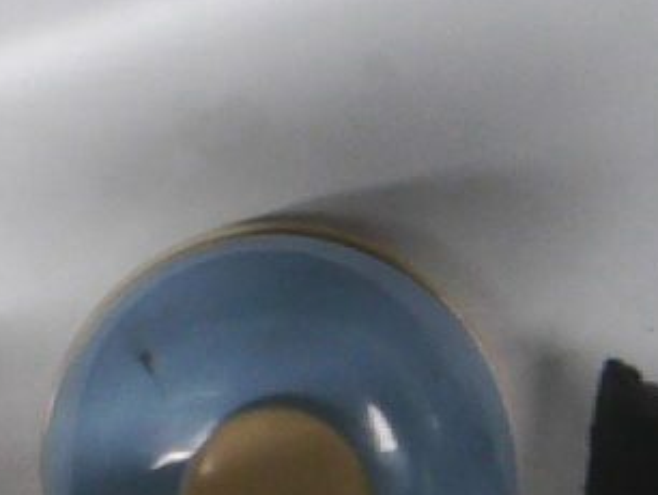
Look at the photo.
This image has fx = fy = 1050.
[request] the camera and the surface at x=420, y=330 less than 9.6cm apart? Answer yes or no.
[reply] no
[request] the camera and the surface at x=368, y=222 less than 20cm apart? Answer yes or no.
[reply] yes
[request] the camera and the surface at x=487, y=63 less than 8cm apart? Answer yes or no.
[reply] no
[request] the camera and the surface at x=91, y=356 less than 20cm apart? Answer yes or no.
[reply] yes
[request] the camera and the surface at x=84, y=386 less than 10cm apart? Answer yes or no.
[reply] no
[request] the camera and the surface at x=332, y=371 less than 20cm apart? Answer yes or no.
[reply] yes
